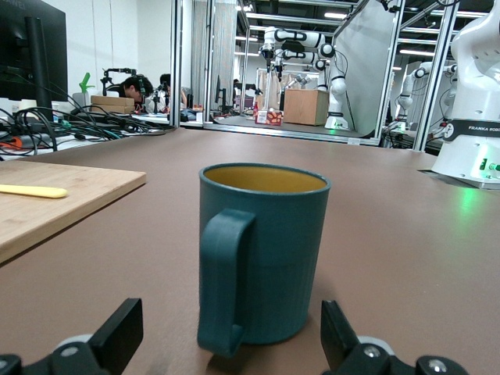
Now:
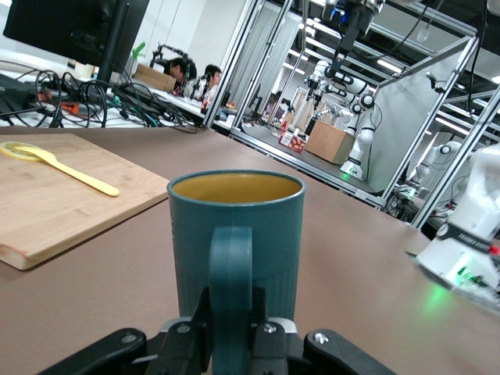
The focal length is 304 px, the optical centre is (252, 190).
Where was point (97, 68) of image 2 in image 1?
[35, 101]
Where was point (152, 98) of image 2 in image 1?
[108, 115]
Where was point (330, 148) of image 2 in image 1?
[307, 111]
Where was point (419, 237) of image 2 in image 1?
[426, 156]
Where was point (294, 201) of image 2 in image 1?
moved
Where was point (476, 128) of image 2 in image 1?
[444, 27]
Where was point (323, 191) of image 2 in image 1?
[317, 146]
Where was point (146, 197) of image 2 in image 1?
[105, 189]
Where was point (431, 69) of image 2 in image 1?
out of view
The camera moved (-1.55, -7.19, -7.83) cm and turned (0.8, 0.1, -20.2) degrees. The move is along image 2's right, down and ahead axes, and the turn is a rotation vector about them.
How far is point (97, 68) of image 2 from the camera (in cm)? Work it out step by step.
Match in image 1: (35, 101)
Lens distortion: small
Without the rotation = (35, 101) rotated by (-0.8, -0.1, 20.2) degrees = (79, 36)
Disparity in y = 36 − 68 = -32 px
Pixels from centre = 36 − 190 = -154 px
Depth = (focal length × move down − pixels from centre × move ahead) ÷ disparity = (304 × (-7.19) − (-154) × (-7.83)) ÷ (-32) = (-2185.76 − 1205.82) ÷ (-32) = -3391.58 ÷ (-32) = 106.0 cm
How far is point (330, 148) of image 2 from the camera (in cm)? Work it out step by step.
Match in image 1: (307, 111)
Lens distortion: small
Without the rotation = (307, 111) rotated by (-0.8, -0.1, 20.2) degrees = (329, 139)
Disparity in y = 139 − 148 = -9 px, too small to triangulate
Estimated depth ≈ 298.9 cm
